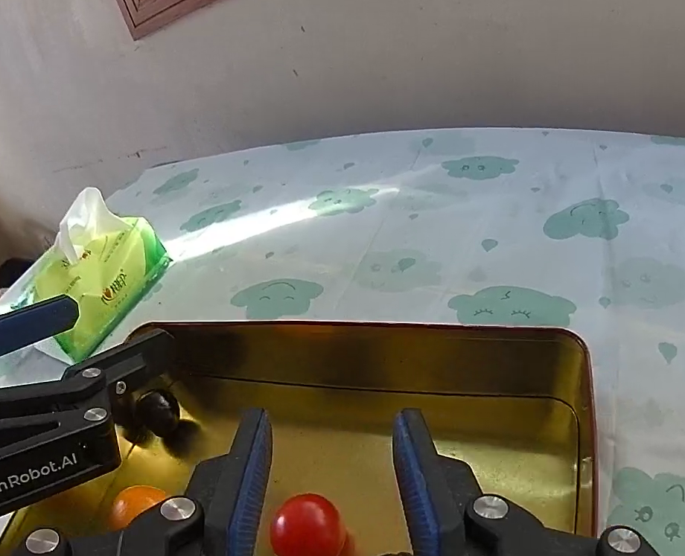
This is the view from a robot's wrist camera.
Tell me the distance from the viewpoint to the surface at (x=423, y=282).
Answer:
Approx. 286 mm
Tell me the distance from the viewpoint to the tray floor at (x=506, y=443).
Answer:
Approx. 183 mm
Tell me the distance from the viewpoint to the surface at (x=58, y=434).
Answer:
Approx. 105 mm
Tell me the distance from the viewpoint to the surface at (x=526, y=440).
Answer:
Approx. 181 mm
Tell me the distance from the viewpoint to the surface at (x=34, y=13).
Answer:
Approx. 805 mm
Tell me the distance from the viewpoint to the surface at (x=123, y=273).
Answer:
Approx. 348 mm
